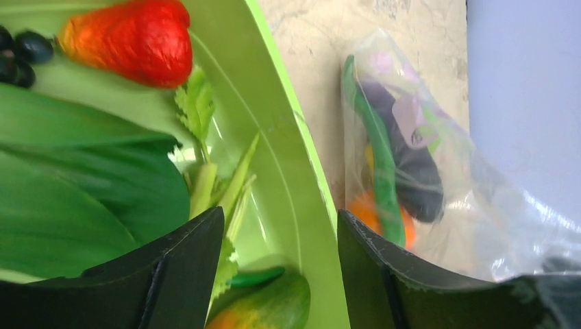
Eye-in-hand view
1. Check whether the end effector's approach axis comes within 0.04m of the red fruit seen at [130, 41].
Options: Yes | No
No
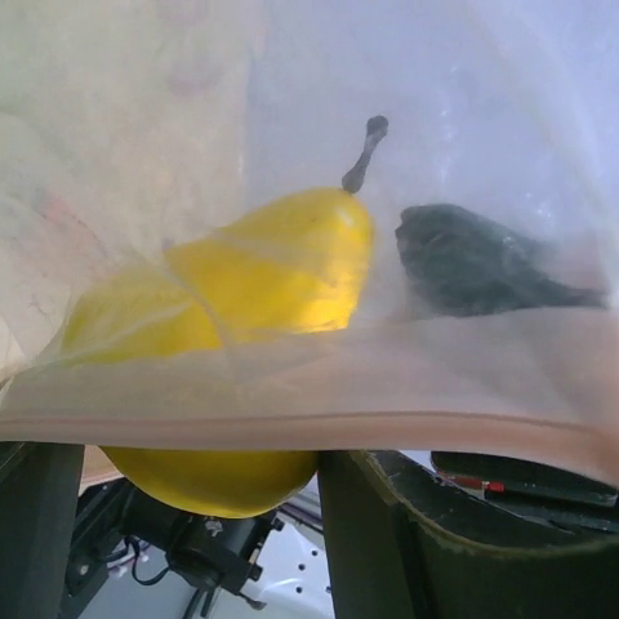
2. Check whether the end effector's approach axis comes within 0.02m of the pear seen at [258, 279].
Options: No | Yes
No
